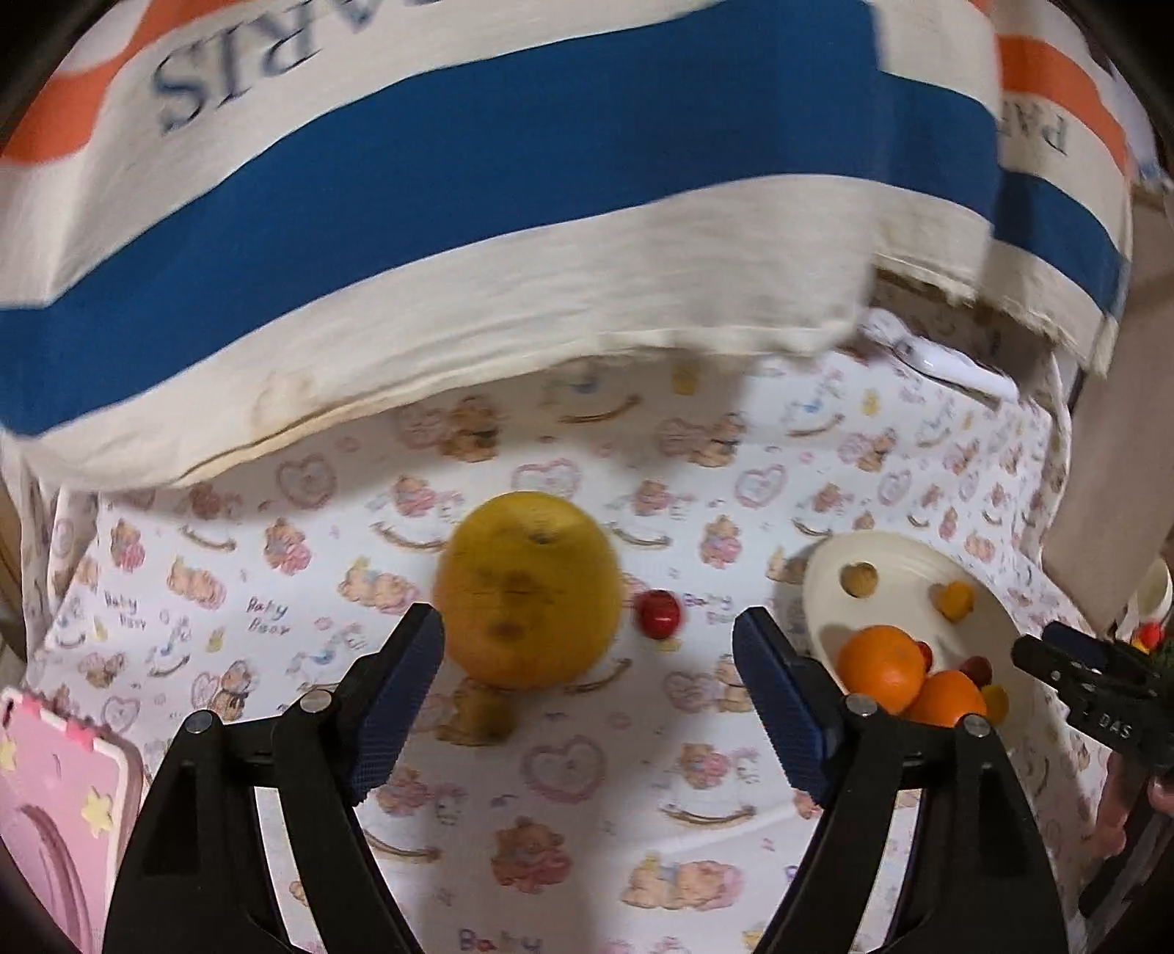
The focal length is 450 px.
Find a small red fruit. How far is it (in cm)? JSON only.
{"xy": [658, 611], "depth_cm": 22.5}
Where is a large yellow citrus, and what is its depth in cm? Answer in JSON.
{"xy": [526, 588], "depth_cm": 16.3}
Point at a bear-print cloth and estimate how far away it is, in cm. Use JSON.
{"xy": [588, 793], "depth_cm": 15.7}
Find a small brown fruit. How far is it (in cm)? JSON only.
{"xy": [485, 708], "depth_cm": 16.8}
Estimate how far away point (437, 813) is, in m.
0.14
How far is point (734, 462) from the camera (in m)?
0.25
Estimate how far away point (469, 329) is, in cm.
13.0
